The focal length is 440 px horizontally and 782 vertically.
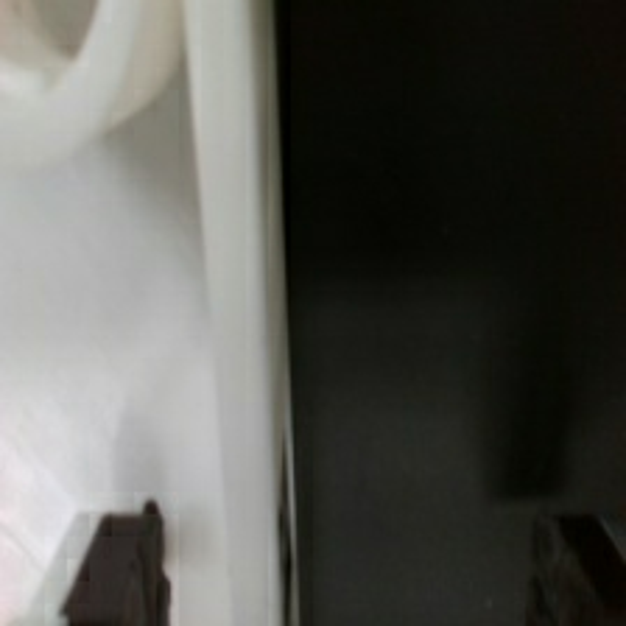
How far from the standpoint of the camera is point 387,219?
9.3cm

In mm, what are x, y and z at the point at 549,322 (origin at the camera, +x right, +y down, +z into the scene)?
(52, 2, 99)

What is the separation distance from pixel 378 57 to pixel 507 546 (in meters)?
0.077

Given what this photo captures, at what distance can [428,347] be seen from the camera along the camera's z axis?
10.0 cm

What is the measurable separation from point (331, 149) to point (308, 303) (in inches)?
0.78

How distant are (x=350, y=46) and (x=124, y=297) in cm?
5.6

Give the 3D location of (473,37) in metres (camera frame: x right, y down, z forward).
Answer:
(0.030, -0.029, 0.085)

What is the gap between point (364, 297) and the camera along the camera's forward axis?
9.7 cm

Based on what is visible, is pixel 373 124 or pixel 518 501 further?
pixel 518 501

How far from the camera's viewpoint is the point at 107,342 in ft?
0.319

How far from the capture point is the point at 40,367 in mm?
98

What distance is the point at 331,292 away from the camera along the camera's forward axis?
0.317 ft

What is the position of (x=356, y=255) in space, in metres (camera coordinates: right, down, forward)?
(0.008, -0.006, 0.095)

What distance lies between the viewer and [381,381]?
10.2 cm

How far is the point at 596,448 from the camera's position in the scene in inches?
4.22

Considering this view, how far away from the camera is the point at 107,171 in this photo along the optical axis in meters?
0.089

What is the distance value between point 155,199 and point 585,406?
0.330ft

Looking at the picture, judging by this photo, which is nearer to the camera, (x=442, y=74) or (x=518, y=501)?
(x=442, y=74)

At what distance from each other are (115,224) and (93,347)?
0.057ft

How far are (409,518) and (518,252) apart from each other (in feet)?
0.145
